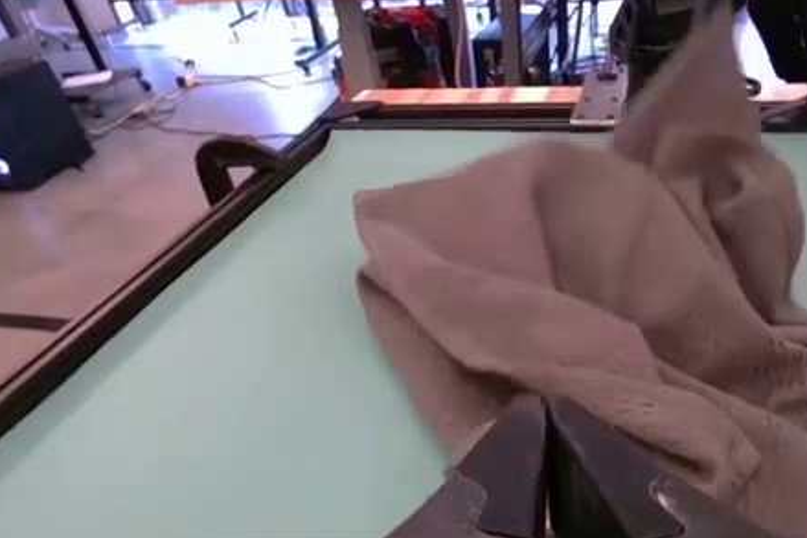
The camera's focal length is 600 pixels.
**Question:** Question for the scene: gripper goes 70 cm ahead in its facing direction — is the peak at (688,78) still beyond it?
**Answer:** No.

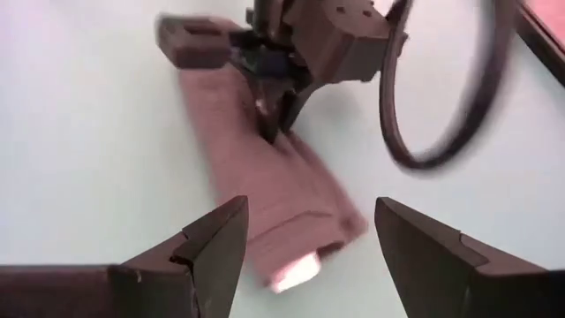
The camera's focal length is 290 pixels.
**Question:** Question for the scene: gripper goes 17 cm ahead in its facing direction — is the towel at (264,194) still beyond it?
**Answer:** No.

